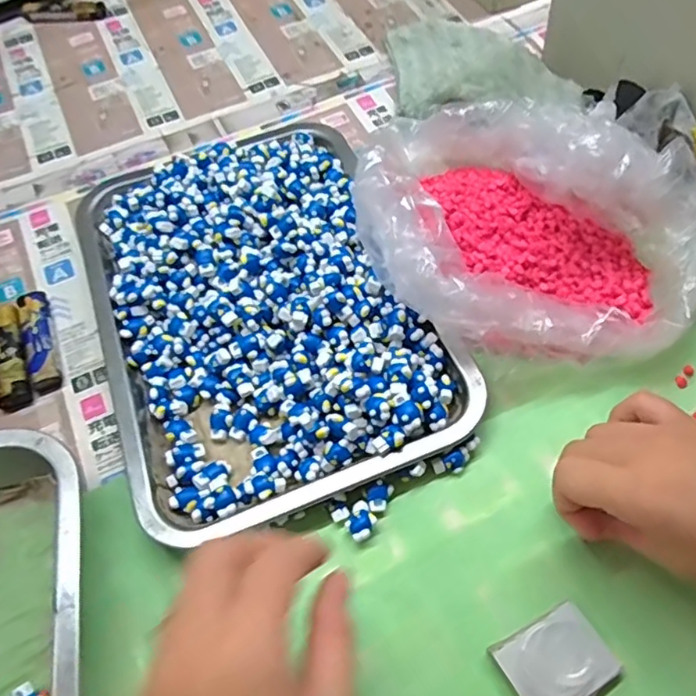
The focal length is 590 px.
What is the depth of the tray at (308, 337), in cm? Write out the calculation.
Endpoints: (269, 129), (360, 542)
Physical span ≈ 28.4 cm
Span in pixels = √((360 - 269)² + (542 - 129)²) = 423 px
Distance from the camera = focal length · physical span / span in pixels = 590 · 28.4 / 423 = 39.6 cm
